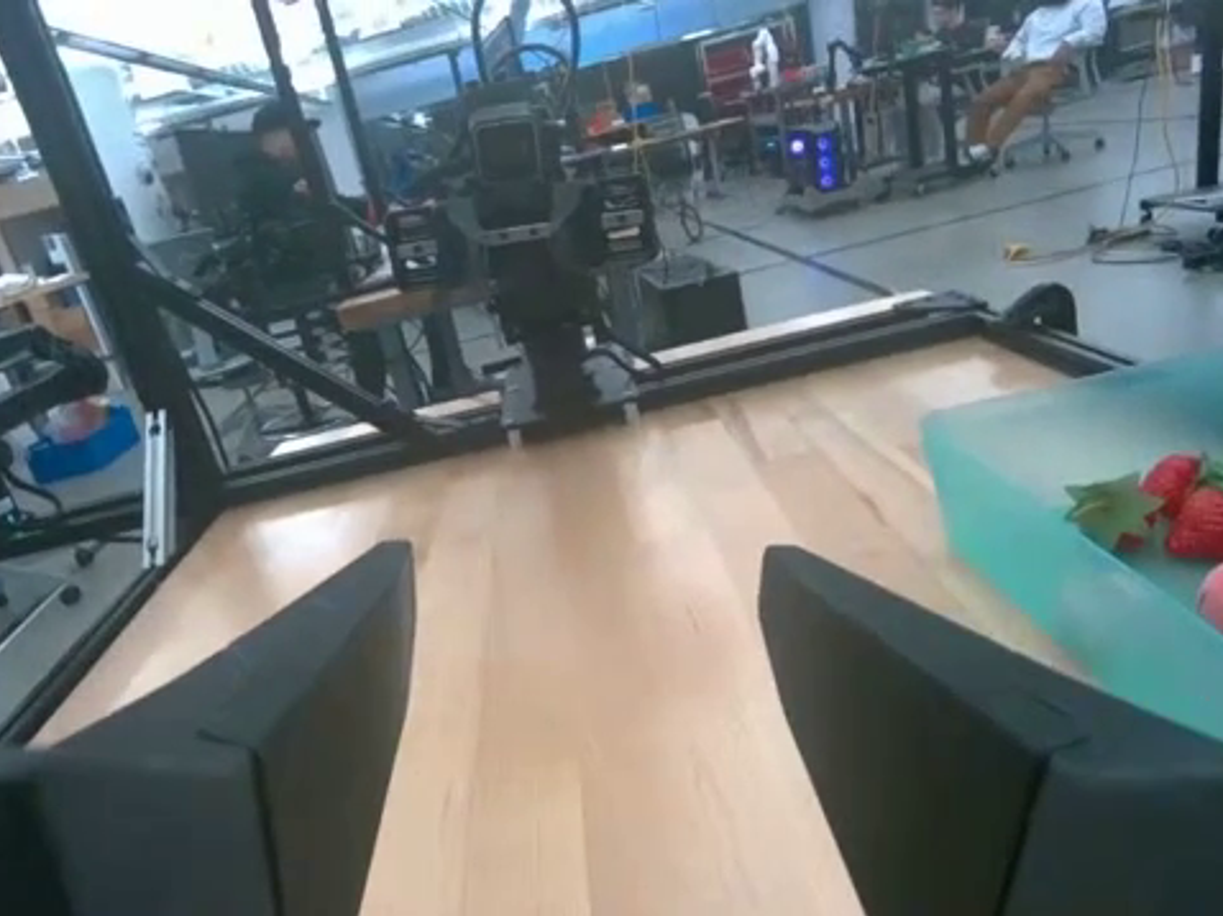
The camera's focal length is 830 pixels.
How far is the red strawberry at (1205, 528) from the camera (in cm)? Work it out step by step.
Physical span ≈ 3.0 cm
Opposite edges: (1193, 556), (1222, 493)
Apparent span = sqrt((1222 - 1193)^2 + (556 - 493)^2) = 69 px
Depth = focal length * physical span / apparent span = 830 * 3.0 / 69 = 36.1 cm
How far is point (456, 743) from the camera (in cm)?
38.9
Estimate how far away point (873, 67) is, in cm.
462.8
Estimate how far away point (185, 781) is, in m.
0.05
